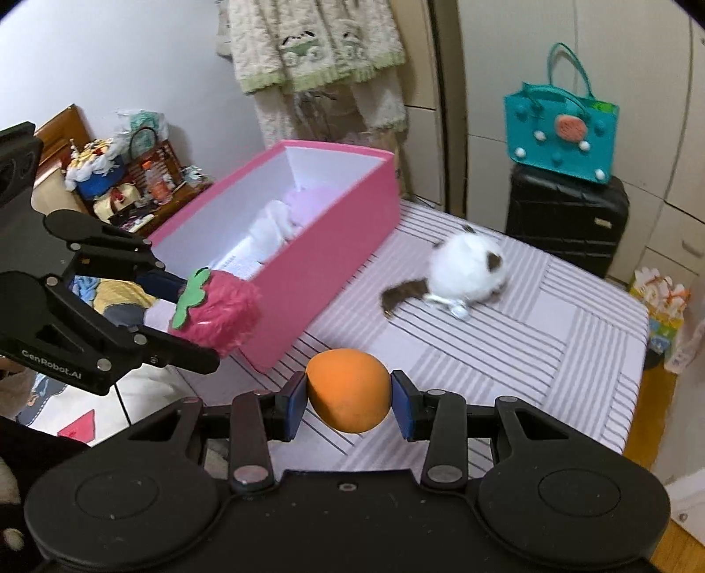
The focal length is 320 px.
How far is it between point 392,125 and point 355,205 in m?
1.033

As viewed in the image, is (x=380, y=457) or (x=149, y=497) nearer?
(x=149, y=497)

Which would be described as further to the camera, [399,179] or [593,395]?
[399,179]

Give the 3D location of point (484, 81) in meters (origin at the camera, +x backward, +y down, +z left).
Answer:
(-0.765, -0.685, -0.424)

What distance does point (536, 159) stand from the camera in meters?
0.705

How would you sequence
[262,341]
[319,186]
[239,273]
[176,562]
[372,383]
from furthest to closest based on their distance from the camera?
[319,186]
[239,273]
[262,341]
[372,383]
[176,562]

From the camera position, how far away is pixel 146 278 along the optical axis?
0.628 ft

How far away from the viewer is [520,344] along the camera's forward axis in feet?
0.994

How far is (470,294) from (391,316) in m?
0.090

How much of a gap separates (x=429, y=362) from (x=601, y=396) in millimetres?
187

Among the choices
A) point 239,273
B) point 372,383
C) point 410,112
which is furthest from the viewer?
point 410,112

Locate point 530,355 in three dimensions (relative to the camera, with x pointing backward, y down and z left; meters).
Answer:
(-0.292, 0.050, -0.186)

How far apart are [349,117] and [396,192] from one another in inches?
45.01

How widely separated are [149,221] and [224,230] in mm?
758

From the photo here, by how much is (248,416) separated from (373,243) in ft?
1.165

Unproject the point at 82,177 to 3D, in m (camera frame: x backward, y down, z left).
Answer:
(-0.811, -0.452, 0.929)

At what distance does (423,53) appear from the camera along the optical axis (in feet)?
2.972

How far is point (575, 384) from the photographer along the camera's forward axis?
0.853 ft

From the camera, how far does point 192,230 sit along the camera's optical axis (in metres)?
0.410

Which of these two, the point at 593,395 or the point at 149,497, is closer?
the point at 149,497

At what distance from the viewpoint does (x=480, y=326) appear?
32.7 cm

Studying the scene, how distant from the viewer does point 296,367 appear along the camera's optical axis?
13.26 inches

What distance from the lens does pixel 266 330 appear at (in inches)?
12.27
